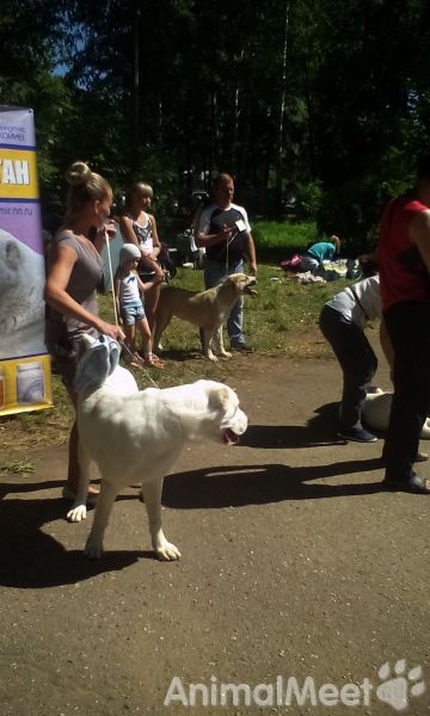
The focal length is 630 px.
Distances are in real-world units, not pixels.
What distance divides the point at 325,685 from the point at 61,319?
91.0 inches

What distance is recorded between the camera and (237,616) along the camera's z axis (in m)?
3.03

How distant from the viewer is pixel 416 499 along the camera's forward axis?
4.21 m

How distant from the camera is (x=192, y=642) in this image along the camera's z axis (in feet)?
9.27

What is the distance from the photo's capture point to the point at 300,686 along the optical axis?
2.59 metres

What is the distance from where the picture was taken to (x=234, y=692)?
2.54 m

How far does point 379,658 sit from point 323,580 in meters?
0.61

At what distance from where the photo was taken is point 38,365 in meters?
5.46

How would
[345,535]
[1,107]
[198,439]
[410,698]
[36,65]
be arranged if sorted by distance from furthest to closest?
[36,65], [1,107], [345,535], [198,439], [410,698]

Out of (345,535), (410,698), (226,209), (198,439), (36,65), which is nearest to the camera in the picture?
(410,698)

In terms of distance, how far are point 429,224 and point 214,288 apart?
440 centimetres

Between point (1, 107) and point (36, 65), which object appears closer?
point (1, 107)

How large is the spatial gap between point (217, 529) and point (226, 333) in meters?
5.69

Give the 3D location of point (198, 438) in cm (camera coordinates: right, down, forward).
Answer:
(-8, 39, 301)

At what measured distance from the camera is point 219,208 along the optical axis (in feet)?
25.4

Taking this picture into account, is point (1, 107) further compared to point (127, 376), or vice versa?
point (1, 107)

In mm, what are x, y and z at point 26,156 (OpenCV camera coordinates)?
(-1499, -1604, 5012)

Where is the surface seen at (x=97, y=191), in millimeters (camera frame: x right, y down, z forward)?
(-641, -908, 3428)

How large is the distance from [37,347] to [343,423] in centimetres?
269

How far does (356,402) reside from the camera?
5.21 metres

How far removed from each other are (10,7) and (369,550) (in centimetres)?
2148

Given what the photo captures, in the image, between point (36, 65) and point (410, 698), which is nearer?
point (410, 698)

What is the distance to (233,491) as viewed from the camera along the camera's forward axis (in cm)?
433
